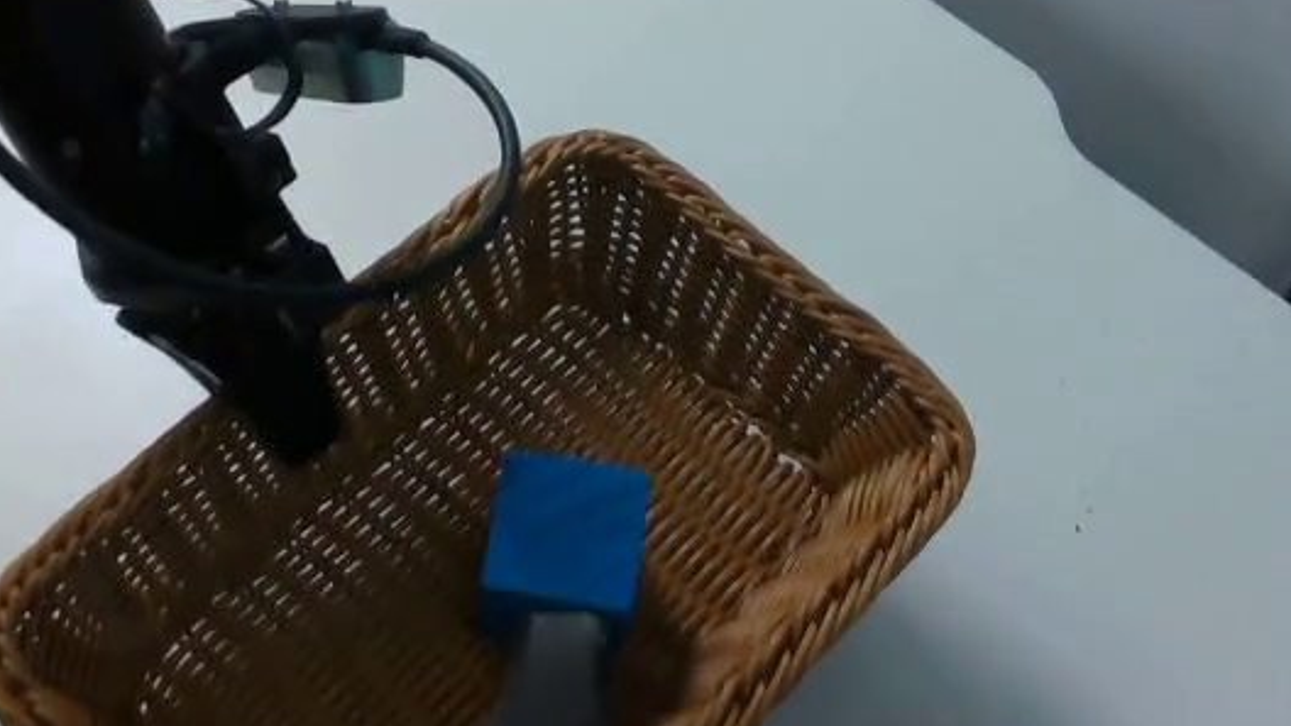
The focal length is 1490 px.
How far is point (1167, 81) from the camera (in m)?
0.735
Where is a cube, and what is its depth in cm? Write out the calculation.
Position in the image: (566, 536)
Endpoints: (490, 538), (643, 551)
Size in the image = √((643 - 490)² + (551 - 538)²) = 154 px
Actual size ≈ 4.9 cm
Distance from the camera = focal length · actual size / size in the image = 1490 · 4.9 / 154 = 47.4 cm
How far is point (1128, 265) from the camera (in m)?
0.681
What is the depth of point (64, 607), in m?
0.470
